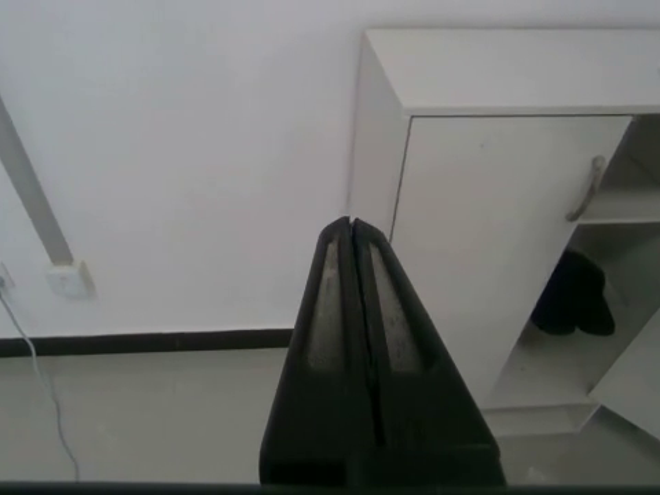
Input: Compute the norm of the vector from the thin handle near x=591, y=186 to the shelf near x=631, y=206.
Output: 21.4 cm
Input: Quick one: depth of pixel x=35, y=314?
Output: 91.8 cm
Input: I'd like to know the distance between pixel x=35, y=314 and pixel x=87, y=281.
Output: 17.5 cm
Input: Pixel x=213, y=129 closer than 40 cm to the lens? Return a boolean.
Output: False
